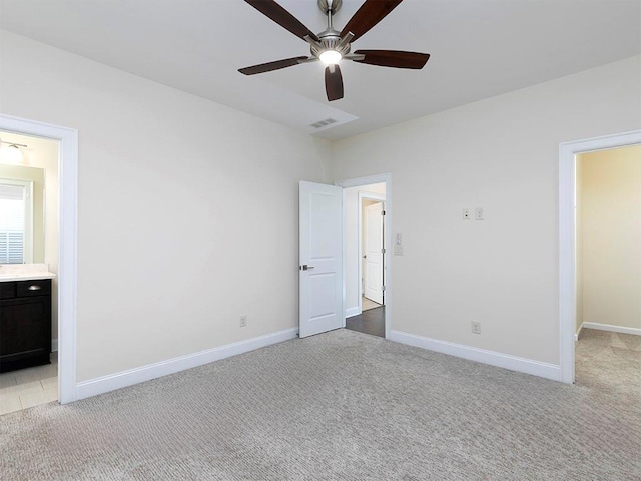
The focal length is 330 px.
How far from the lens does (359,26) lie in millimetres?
1710

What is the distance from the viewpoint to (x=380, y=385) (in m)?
2.90

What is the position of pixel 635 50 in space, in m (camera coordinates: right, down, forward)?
(2.41, -1.45, 2.56)

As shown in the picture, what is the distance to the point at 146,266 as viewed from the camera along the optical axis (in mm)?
3031

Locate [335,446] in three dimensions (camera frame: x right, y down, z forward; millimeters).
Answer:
(90, 1270, 2061)

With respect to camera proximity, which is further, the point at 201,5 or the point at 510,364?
the point at 510,364

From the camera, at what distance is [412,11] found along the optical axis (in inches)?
82.7

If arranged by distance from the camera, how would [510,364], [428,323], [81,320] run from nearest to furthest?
[81,320] → [510,364] → [428,323]

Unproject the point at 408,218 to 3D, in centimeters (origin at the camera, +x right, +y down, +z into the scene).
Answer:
(106, -26, 405)

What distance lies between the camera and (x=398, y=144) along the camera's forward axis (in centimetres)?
414

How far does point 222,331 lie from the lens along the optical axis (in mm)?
3590

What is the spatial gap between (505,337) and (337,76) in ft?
9.47

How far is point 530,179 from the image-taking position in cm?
315

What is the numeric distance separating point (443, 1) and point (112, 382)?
12.2 feet

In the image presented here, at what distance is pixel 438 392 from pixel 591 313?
343cm

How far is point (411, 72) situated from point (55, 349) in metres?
4.78

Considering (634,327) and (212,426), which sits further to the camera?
(634,327)

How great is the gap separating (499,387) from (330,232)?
8.72 ft

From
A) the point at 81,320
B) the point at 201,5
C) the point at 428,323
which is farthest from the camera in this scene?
the point at 428,323

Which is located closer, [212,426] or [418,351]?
[212,426]

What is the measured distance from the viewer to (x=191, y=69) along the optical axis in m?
2.85

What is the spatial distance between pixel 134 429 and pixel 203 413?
44 cm

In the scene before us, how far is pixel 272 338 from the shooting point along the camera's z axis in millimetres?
4059
